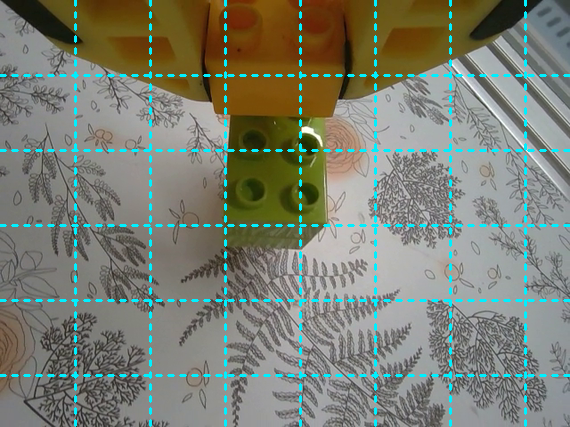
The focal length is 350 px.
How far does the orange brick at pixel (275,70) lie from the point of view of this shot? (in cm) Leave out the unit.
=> 8.0
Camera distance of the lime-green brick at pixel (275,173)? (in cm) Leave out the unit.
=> 10.5
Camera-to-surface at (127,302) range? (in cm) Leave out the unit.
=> 15.9
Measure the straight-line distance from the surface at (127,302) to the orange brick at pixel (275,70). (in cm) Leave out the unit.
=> 12.9
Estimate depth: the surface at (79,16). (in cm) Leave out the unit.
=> 5.7
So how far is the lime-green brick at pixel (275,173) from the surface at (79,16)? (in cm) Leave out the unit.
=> 6.1
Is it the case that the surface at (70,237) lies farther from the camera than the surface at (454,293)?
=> nope
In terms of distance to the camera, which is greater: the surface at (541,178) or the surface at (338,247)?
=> surface at (541,178)
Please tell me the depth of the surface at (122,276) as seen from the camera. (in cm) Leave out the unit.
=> 16.2
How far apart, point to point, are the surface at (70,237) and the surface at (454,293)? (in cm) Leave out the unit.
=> 19.9
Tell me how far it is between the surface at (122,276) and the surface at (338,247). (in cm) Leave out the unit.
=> 10.8
